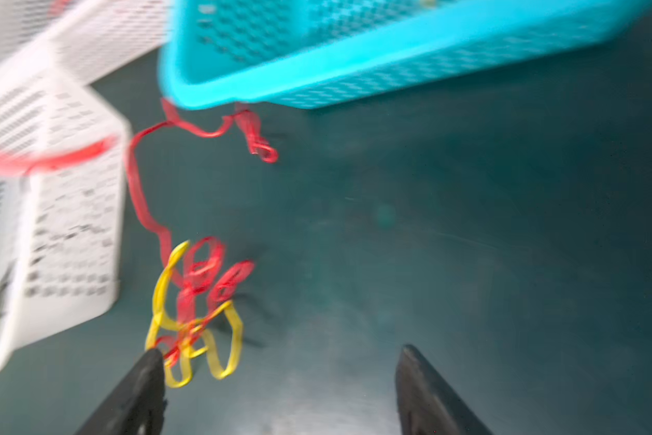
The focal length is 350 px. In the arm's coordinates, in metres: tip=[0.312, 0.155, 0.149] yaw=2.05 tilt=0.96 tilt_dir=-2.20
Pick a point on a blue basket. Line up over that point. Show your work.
Blue basket: pixel (301, 24)
Where the gripper would land: (403, 332)
Gap right in the picture ≈ -0.051 m
Gap up in the picture ≈ 0.221 m
Picture right, in the arm's axes = (cos(yaw), sin(yaw)) = (cos(2.05), sin(2.05)) = (-0.461, 0.887)
Picture up, in the arm's axes = (-sin(yaw), cos(yaw)) = (-0.887, -0.461)
Move = gap right × picture right + gap up × picture up = -0.051 × (-0.461, 0.887) + 0.221 × (-0.887, -0.461) = (-0.173, -0.147) m
New position = tip + move = (0.312, 0.155) + (-0.173, -0.147) = (0.139, 0.008) m
Distance to move = √((-0.173)² + (-0.147)²) = 0.227 m
Already lined up (within 0.02 m)? 0.227 ≥ 0.02, so no
